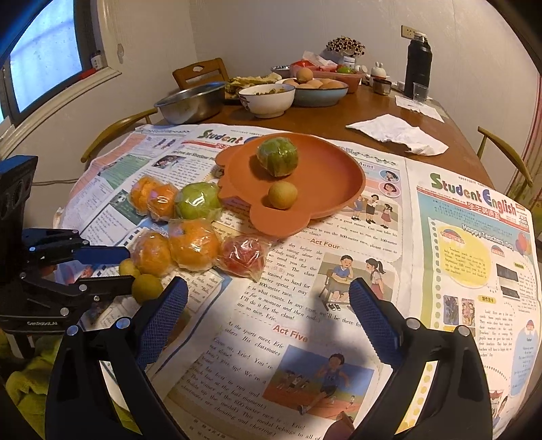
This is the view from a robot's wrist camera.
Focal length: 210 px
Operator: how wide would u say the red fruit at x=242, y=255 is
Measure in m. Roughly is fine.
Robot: That'd be about 0.03 m.
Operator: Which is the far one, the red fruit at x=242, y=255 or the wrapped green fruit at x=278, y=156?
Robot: The wrapped green fruit, it's more distant.
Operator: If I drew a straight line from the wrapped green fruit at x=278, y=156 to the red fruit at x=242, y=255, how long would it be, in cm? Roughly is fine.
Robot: It's about 11 cm.
